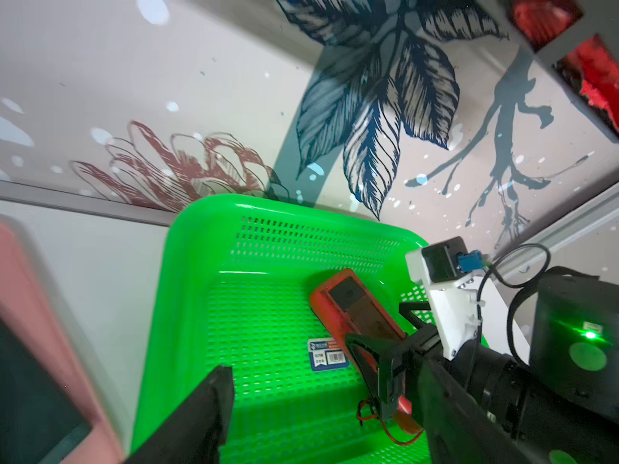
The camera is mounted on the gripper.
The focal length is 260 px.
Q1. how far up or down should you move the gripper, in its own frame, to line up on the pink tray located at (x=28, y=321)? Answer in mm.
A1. It's 72 mm down in the gripper's frame.

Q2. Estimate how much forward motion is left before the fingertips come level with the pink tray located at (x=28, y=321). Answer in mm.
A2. 94 mm in the pointing direction.

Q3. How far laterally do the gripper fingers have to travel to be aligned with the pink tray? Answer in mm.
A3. Best guess: 243 mm left.

